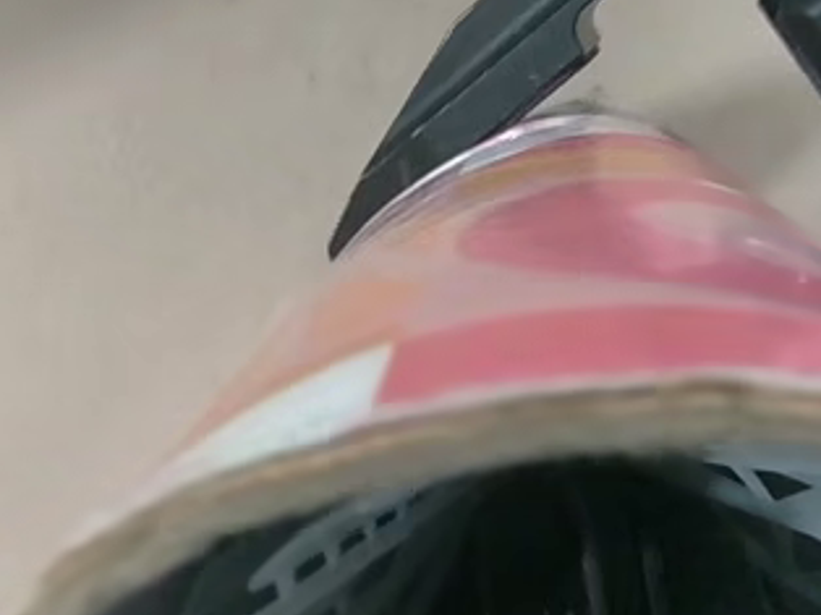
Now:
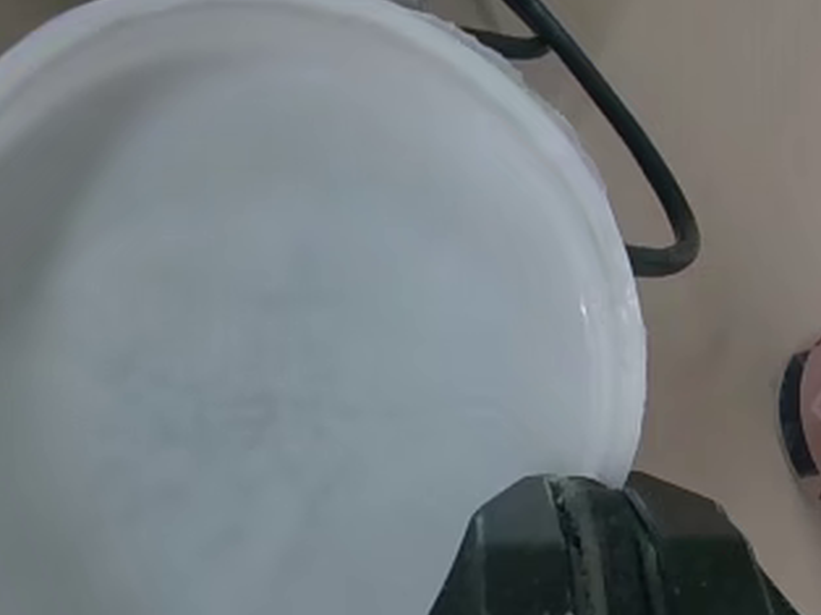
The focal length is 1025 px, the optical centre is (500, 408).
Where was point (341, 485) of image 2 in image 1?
out of view
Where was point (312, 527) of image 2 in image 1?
out of view
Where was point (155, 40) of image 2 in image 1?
moved
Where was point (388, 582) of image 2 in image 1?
out of view
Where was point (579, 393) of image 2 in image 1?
out of view
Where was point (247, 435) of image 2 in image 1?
out of view
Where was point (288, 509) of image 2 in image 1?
out of view
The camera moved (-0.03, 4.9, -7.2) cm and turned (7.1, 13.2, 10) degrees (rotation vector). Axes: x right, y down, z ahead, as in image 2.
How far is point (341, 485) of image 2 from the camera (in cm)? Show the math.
In image 1: out of view, so can't triangulate
Depth by eye ≈ 10.6 cm
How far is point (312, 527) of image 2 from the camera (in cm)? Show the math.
In image 1: out of view, so can't triangulate
Depth by eye ≈ 10.5 cm
